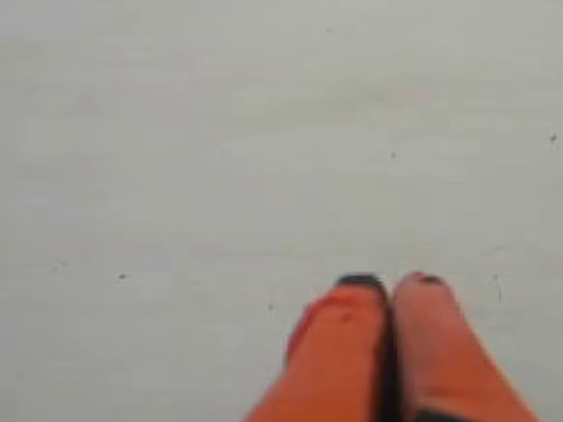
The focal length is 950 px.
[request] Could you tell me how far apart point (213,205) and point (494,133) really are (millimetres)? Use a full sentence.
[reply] The straight-line distance between point (213,205) and point (494,133) is 148 mm.
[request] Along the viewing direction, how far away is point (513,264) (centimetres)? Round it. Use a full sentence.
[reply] The estimated depth of point (513,264) from the camera is 40 cm.
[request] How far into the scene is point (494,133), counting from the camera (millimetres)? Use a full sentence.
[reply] In camera coordinates, point (494,133) has a depth of 477 mm.
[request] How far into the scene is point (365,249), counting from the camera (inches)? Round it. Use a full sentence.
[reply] Along the camera's viewing axis, point (365,249) is 16 in out.
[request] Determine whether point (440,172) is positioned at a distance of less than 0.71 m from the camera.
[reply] yes
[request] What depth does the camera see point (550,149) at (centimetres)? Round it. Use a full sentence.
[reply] Point (550,149) has a depth from the camera of 46 cm.
